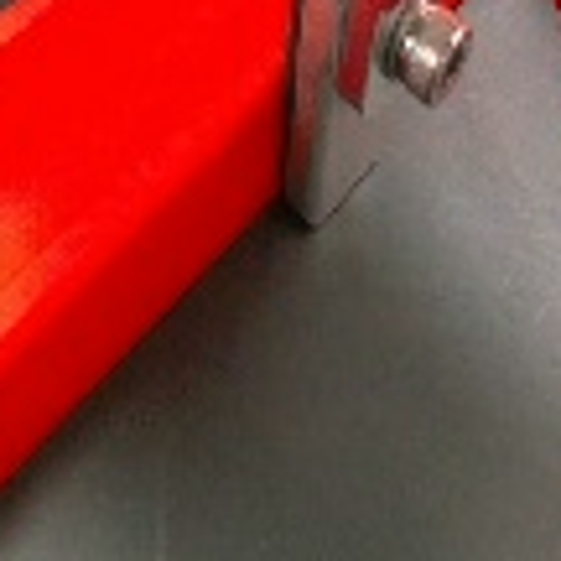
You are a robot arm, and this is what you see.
Pixel [132, 381] has a depth from the camera of 12 cm.
The scene depth at pixel [376, 12] is 12 cm.
Looking through the camera, pixel [132, 407] is about 12 cm away.
